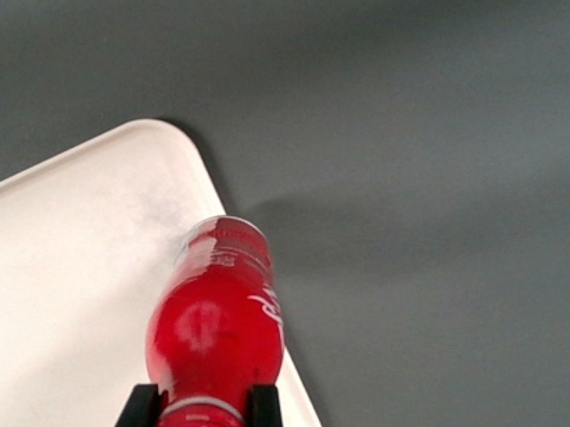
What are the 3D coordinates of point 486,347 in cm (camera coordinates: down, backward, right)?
(9.0, -36.9, 13.4)

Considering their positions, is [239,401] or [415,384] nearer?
[239,401]

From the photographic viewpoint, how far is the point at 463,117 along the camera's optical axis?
34.2 centimetres

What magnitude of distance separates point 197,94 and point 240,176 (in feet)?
0.18

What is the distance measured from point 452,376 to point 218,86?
0.810ft

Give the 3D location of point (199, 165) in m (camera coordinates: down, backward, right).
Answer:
(-0.029, -0.327, -0.053)

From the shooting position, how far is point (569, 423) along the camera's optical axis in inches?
15.15

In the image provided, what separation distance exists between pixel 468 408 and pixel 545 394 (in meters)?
0.05

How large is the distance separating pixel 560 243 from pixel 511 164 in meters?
0.06

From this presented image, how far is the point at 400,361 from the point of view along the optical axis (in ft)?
1.20

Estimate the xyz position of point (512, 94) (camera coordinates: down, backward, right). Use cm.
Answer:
(-7.2, -34.3, 13.8)

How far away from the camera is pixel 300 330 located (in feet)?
1.16

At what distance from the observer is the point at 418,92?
13.26 inches

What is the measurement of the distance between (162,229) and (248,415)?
21.0 centimetres

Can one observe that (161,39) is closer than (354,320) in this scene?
Yes

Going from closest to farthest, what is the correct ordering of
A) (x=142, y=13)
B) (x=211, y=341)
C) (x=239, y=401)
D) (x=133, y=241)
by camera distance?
1. (x=239, y=401)
2. (x=211, y=341)
3. (x=142, y=13)
4. (x=133, y=241)

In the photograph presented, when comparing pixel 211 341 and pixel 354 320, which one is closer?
pixel 211 341

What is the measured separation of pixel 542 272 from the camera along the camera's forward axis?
364mm

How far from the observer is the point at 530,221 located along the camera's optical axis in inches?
14.07

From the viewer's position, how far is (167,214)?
33.2cm

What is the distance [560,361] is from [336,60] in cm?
25.2

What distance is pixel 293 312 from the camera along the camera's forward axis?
0.35 m

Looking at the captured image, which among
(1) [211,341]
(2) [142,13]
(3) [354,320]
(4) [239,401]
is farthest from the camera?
(3) [354,320]
